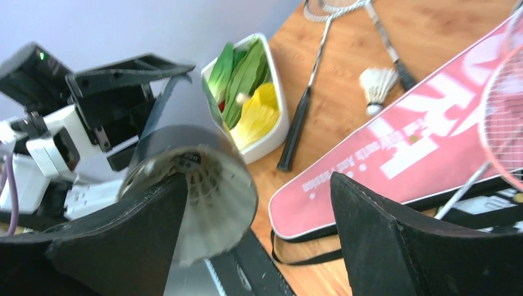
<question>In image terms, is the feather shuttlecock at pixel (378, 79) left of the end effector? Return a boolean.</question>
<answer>false</answer>
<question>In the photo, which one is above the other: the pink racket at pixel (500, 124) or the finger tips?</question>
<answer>The pink racket at pixel (500, 124) appears above the finger tips in the photo.</answer>
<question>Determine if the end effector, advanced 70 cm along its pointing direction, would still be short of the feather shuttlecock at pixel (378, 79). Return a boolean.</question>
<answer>false</answer>
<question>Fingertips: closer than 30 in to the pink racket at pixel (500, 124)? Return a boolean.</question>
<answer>true</answer>
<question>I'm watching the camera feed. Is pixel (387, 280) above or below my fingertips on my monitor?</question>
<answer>Pixel (387, 280) appears below the fingertips in the photo.</answer>
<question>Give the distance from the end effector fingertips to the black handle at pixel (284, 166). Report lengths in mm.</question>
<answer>The fingertips are 403 mm from the black handle at pixel (284, 166).</answer>
